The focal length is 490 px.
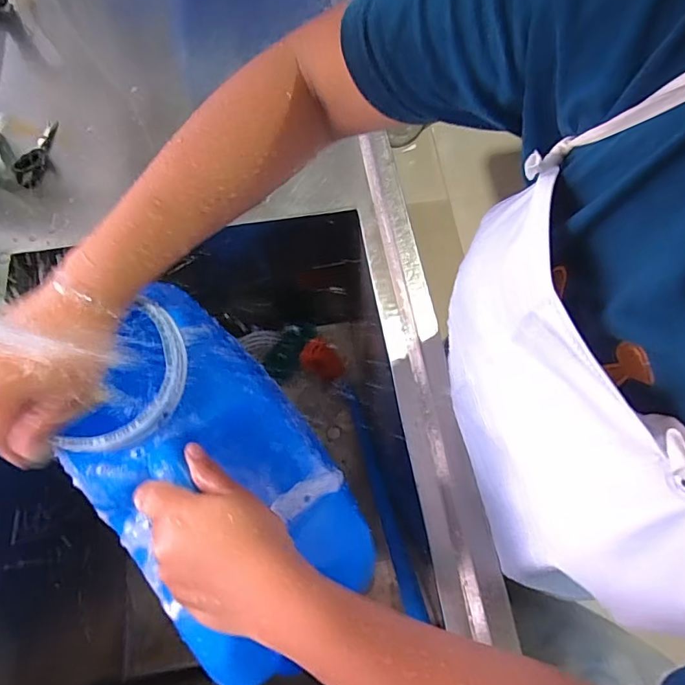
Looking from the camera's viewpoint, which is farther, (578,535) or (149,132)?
(149,132)

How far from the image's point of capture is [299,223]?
1.992 ft

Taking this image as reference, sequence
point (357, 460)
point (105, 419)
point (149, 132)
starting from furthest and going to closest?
1. point (357, 460)
2. point (149, 132)
3. point (105, 419)

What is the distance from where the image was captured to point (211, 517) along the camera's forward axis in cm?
30.7

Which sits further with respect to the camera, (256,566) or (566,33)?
(256,566)

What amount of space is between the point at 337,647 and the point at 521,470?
15.1cm

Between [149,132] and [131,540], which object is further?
[149,132]

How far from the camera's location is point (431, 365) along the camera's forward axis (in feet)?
1.782

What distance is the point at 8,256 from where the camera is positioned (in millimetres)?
573

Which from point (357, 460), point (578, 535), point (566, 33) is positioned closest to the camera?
point (566, 33)

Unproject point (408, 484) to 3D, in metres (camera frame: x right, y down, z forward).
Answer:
(0.071, 0.155, 0.544)

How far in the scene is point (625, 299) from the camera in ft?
0.678

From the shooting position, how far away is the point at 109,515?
1.287 ft

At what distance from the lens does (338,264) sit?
0.842m

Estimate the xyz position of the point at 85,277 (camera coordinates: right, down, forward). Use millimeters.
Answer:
(-167, -42, 309)

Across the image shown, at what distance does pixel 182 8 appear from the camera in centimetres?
76.1

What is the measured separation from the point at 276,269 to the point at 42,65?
0.545 m

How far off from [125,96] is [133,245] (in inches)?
28.17

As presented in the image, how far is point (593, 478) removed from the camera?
0.250m

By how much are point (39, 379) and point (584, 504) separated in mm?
322

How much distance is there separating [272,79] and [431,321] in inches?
13.10

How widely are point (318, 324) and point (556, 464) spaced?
2.106ft

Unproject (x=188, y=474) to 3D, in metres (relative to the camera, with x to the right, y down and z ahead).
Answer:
(-0.109, 0.092, 0.342)
